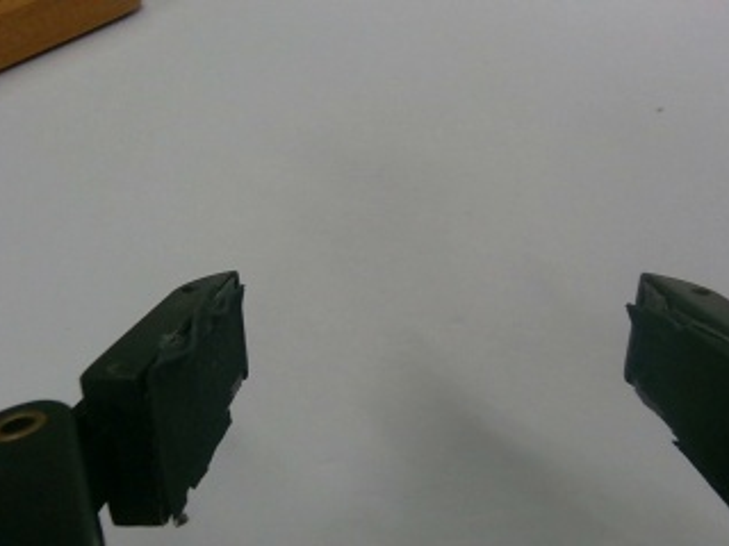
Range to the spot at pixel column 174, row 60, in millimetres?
223 millimetres.

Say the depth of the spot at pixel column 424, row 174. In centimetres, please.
18.7 centimetres.

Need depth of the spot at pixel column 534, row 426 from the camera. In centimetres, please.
13.8 centimetres.

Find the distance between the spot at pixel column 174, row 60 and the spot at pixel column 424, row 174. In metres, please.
0.126 metres.

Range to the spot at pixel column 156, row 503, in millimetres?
68 millimetres.

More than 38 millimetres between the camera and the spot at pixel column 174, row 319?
Yes.

